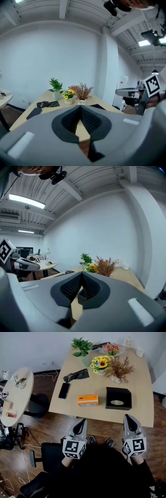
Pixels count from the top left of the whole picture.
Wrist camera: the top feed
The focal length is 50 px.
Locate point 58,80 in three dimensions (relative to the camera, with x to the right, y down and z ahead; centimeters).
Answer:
(-53.6, -6.0, 99.4)

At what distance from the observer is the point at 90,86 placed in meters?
1.298

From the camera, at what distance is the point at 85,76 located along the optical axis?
1215mm

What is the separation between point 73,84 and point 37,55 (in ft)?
3.499

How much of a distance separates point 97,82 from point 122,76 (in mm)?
940

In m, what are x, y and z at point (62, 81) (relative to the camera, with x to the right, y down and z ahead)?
(-0.450, -0.032, 1.032)

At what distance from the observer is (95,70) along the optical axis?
1.291m

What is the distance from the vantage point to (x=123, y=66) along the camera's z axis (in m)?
1.753

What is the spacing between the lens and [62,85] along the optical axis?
0.729 m

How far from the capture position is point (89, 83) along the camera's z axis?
1.277 metres

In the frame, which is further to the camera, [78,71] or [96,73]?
[96,73]

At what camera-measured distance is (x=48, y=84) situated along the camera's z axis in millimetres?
921

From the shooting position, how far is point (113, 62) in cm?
119.7

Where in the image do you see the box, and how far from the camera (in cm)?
(98, 106), 45.5 cm

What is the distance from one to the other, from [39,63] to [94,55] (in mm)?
1377

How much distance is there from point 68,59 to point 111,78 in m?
1.177

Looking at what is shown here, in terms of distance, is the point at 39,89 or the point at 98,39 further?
the point at 98,39

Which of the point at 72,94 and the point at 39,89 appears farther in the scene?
the point at 39,89
